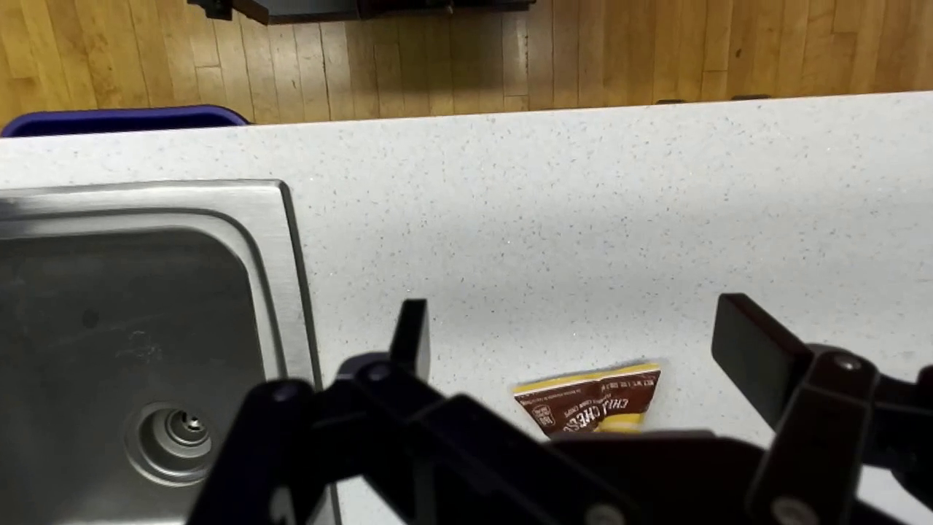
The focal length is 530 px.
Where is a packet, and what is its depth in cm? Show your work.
Position in the image: (594, 402)
Endpoints: (530, 414), (652, 395)
Span in the image = √((652 - 530)² + (414 - 395)²) = 123 px
Real span ≈ 10.2 cm
Depth = focal length · real span / span in the image = 530 · 10.2 / 123 = 44.0 cm
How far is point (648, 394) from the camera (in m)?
0.442
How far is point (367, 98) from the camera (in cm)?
125.0
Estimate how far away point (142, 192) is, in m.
0.424
